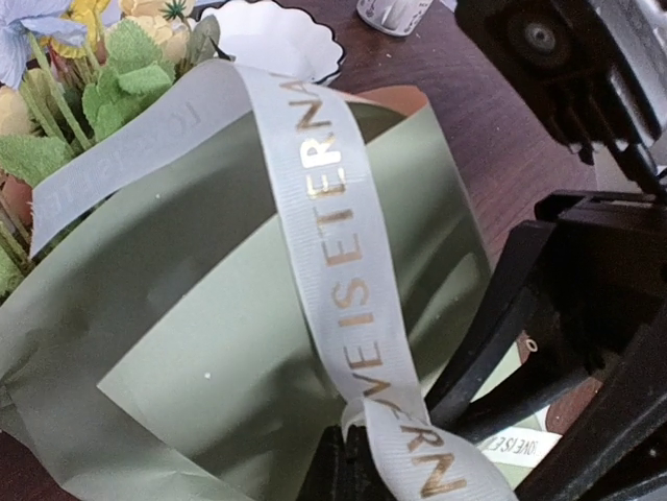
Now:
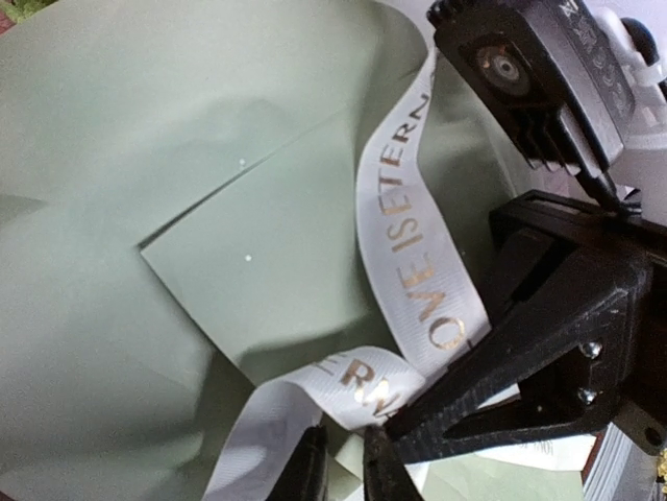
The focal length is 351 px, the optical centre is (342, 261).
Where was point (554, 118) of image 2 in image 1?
on the gripper
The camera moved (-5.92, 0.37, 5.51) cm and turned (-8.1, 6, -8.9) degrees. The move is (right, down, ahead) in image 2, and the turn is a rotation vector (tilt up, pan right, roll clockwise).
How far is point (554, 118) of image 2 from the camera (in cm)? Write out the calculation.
Same point in image 1: it moves with the camera, so can't triangulate
Estimated depth ≈ 6.4 cm
